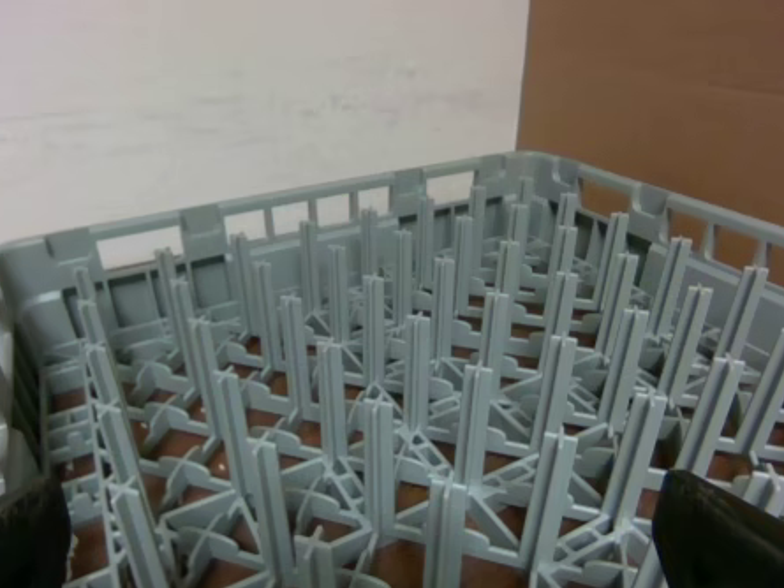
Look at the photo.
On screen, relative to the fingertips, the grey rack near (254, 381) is higher.
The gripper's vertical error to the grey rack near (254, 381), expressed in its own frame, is 13.5 centimeters down.
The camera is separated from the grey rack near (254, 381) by 39.6 centimeters.
